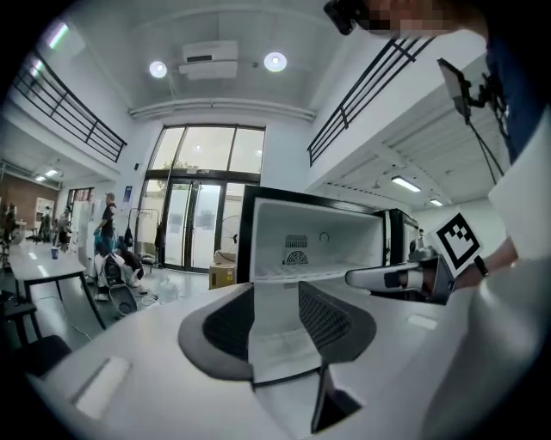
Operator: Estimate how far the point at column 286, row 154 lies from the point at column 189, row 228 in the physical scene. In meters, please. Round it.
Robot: 3.0
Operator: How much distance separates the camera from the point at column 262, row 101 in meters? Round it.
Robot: 2.6
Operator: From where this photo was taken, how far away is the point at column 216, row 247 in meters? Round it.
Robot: 3.0
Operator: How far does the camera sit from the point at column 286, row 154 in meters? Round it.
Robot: 3.1
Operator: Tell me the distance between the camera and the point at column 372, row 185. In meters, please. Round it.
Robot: 2.8
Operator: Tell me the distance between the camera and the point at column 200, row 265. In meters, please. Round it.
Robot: 2.9
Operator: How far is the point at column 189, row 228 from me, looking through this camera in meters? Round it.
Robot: 2.9
